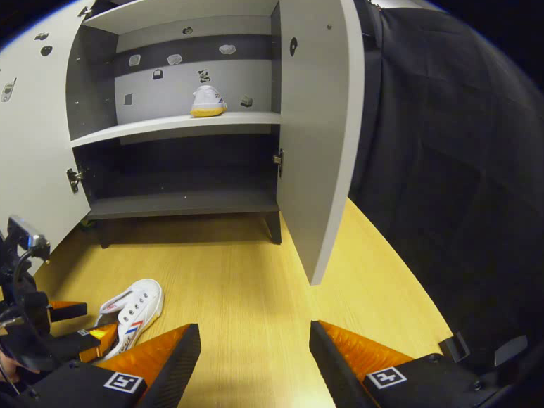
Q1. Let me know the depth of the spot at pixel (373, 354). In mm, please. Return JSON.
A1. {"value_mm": 80}

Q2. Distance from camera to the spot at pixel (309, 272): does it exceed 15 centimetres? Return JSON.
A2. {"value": true}

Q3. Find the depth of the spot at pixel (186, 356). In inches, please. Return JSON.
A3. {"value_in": 3.6}

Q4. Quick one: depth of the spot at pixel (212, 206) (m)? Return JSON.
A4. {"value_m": 0.458}

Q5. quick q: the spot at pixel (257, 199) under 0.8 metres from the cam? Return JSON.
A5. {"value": true}

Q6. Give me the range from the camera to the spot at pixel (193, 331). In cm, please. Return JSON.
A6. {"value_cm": 11.7}

